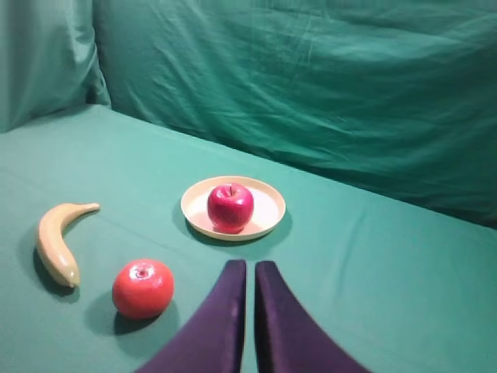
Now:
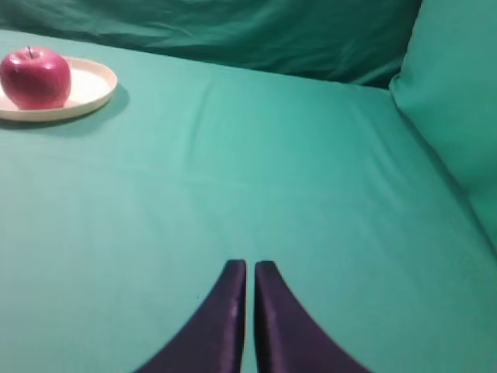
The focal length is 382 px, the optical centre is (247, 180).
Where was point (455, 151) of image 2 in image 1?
out of view
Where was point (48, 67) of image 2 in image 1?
[240, 202]
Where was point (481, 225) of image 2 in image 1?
out of view
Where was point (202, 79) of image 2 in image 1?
[354, 208]
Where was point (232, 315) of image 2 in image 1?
on the gripper
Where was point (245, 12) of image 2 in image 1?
[403, 151]
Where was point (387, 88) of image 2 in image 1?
out of view
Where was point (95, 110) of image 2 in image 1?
[267, 234]
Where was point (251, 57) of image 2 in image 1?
[403, 187]
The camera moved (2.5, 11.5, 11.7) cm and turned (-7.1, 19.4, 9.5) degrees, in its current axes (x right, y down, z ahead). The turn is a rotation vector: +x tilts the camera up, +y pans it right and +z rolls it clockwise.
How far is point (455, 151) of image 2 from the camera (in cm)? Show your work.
In image 1: out of view, so can't triangulate
Depth ≈ 46.1 cm
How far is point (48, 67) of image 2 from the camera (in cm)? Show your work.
In image 1: (240, 202)
Lens distortion: small
Corrected for the turn = (240, 202) rotated by (7.1, -19.4, -9.5) degrees = (105, 166)
Shift in y = 166 − 67 = 99 px
Pixels from centre = 166 − 180 = -14 px
Depth = (focal length × move down − pixels from centre × move ahead) ÷ shift = (382 × 11.5 − (-14) × 11.7) ÷ 99 = (4393 − (-163.8)) ÷ 99 = 4556.8 ÷ 99 = 46.0 cm
